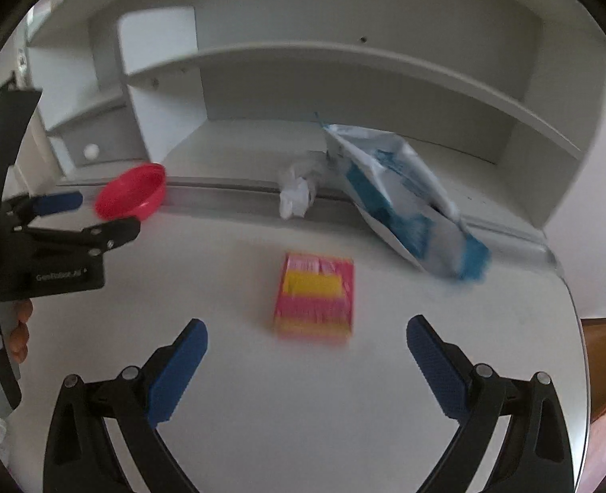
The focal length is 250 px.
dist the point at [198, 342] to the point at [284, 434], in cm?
6.7
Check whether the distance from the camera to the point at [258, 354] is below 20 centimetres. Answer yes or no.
yes
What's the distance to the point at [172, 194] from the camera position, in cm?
22.0
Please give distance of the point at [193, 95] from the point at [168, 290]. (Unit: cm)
29.1
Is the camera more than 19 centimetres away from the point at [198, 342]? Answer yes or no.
no
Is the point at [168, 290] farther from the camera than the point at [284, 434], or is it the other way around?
point at [168, 290]
